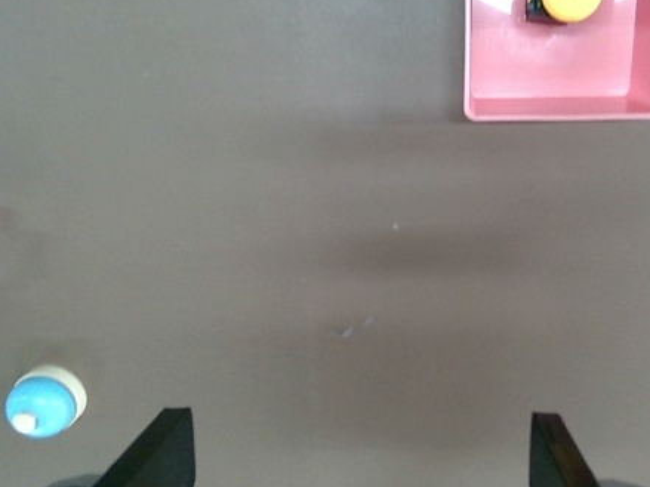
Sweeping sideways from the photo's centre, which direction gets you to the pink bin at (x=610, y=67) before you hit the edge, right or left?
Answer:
Right.
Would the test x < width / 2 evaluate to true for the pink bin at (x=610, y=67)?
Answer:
No.
